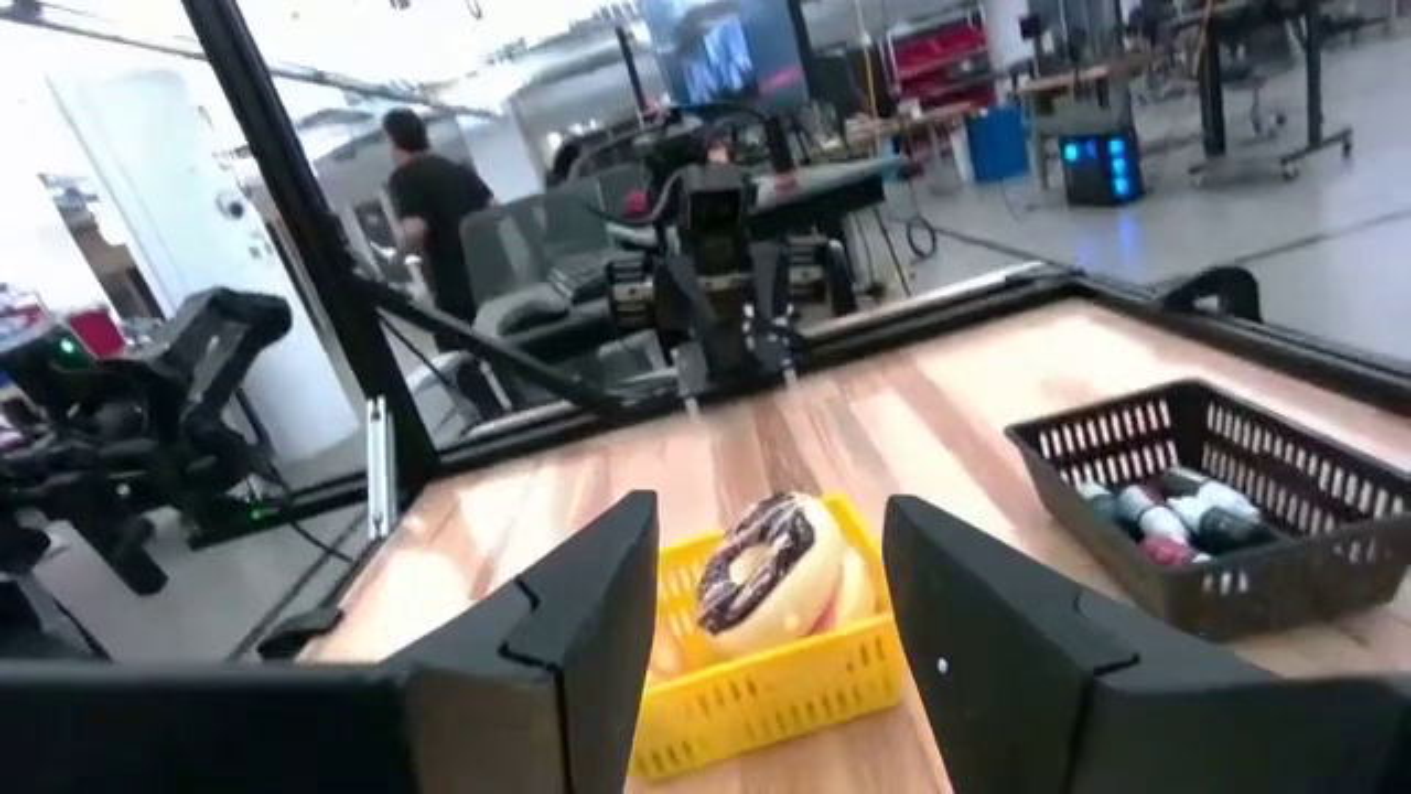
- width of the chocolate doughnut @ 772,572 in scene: 0.075 meters
